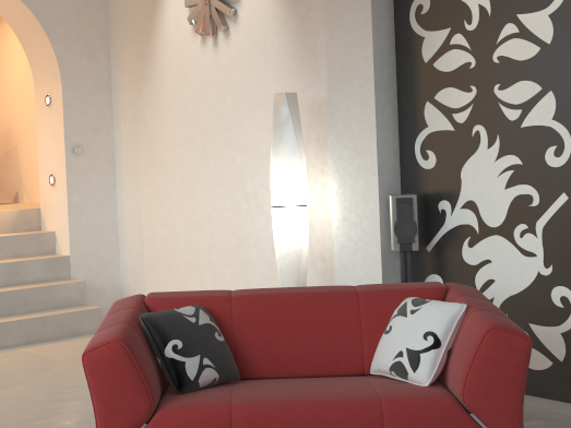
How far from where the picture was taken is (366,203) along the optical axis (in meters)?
6.01

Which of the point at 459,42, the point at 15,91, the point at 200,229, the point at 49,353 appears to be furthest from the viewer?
the point at 15,91

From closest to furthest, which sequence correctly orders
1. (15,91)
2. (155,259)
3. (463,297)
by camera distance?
(463,297), (155,259), (15,91)

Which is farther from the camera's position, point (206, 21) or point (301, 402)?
point (206, 21)

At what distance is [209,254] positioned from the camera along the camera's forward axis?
7.57m

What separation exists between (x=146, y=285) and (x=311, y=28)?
288 centimetres

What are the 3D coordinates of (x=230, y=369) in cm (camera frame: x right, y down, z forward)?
(-24, 69, 432)

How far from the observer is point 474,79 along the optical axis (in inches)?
220

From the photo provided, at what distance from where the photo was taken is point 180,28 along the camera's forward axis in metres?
7.63

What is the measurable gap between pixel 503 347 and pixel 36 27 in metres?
5.52

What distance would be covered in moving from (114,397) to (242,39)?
3829 mm

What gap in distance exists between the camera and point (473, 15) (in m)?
5.56

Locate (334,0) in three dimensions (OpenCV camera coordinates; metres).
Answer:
(0.31, -1.34, 6.08)

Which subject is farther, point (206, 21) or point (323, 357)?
point (206, 21)

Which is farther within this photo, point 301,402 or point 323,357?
point 323,357

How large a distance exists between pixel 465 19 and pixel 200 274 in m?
3.12

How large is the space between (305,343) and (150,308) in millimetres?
744

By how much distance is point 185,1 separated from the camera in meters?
7.46

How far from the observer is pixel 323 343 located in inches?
177

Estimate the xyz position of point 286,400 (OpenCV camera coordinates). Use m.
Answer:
(0.00, 0.75, 3.93)

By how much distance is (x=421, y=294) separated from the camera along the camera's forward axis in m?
4.59

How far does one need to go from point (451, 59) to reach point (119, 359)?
113 inches

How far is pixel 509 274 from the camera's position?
18.1 ft
